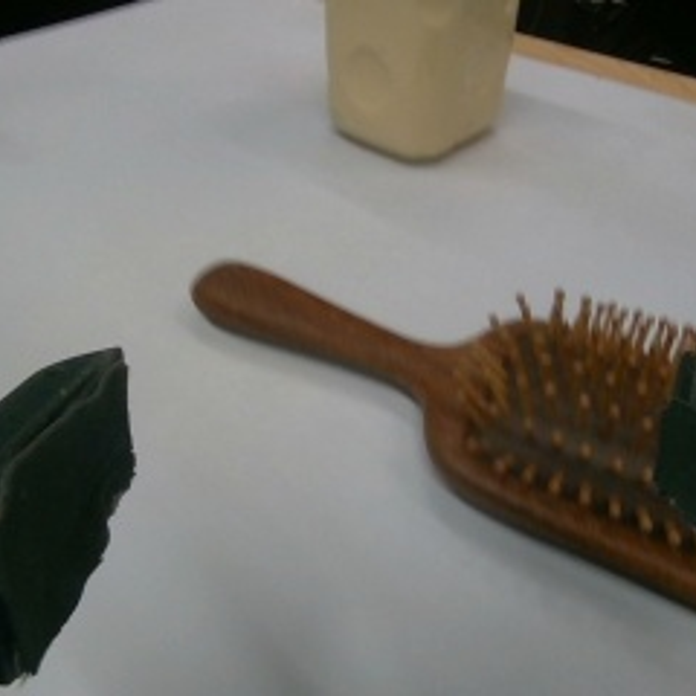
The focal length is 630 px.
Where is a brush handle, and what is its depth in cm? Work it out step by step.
Location: (247, 297)
Opposite edges: (312, 354), (330, 305)
Span in the image = √((330 - 312)² + (354 - 305)²) = 52 px
Physical span ≈ 2.0 cm
Depth = focal length × physical span / span in the image = 630 × 2.0 / 52 = 24.2 cm
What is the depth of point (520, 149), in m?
0.36
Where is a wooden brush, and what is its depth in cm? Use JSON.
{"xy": [540, 398], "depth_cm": 18.7}
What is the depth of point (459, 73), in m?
0.32
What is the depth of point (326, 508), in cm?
19.4
